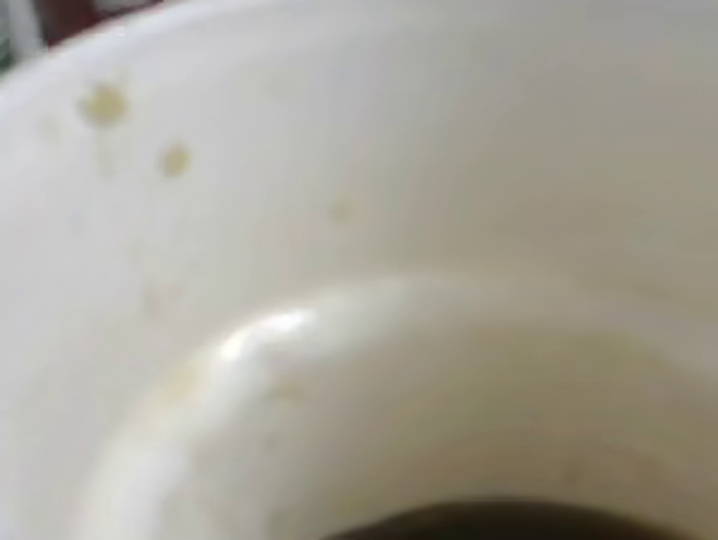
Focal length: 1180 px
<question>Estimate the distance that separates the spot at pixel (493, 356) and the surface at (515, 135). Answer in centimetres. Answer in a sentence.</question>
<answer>The surface at (515, 135) lies at a distance from the spot at pixel (493, 356) of about 2.0 cm.</answer>
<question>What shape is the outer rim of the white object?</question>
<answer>Curved, like part of a circle</answer>
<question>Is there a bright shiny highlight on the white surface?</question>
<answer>Yes, there is a bright highlight on the raised inner edge.</answer>
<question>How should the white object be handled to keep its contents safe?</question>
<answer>Keep it upright and move it slowly, in case the dark area inside is liquid.</answer>
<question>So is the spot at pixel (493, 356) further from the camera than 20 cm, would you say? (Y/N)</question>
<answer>N.</answer>
